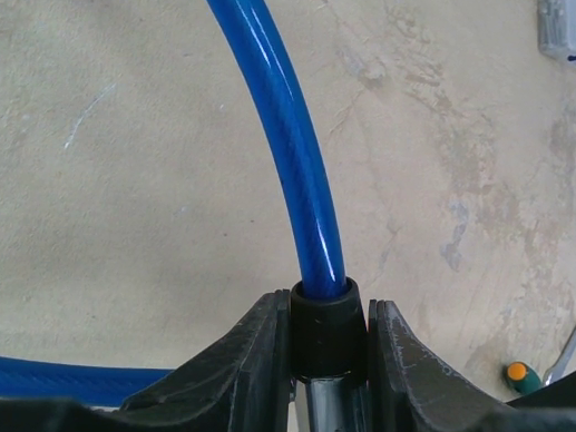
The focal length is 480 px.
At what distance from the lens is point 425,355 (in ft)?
0.30

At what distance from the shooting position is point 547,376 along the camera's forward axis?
0.49 metres

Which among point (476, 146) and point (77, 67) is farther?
point (476, 146)

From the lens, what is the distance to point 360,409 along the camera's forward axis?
0.14m

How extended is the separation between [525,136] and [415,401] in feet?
1.51

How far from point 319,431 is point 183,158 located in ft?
0.50

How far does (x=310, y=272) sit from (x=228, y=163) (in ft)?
0.46

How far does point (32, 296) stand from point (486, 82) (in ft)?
1.25

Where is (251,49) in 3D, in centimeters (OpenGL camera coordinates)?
(-0.8, 4.0, -11.8)

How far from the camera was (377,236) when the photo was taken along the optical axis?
12.87 inches

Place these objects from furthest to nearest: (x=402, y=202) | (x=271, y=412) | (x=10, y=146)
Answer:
(x=402, y=202)
(x=10, y=146)
(x=271, y=412)

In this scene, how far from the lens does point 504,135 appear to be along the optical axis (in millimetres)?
434

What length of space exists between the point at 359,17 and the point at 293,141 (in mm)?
231

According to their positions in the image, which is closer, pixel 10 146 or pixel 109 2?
pixel 10 146

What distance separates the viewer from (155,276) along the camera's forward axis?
23.6 cm

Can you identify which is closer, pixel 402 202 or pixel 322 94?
pixel 322 94

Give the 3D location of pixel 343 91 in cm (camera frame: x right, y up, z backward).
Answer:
(3.7, 8.0, -31.0)

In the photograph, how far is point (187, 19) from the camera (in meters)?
0.25

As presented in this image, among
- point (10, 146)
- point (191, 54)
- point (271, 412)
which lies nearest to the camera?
point (271, 412)

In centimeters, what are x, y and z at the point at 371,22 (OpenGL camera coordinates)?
(5.8, 13.2, -32.6)

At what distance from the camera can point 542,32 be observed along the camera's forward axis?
1.563 ft

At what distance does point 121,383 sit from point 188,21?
0.566 feet

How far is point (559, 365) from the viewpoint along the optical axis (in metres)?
0.50
